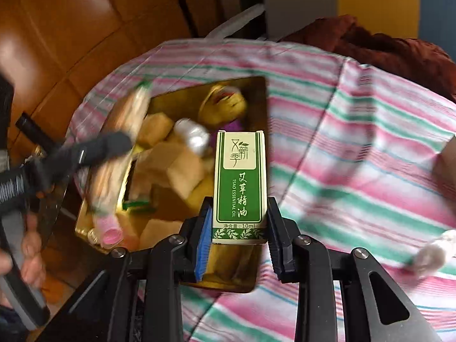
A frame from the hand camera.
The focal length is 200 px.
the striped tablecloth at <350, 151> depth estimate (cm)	22.7
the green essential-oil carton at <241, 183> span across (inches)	1.2
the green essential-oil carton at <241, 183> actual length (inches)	2.6
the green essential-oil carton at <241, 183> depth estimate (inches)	4.3
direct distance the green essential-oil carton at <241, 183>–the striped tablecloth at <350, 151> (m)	0.187
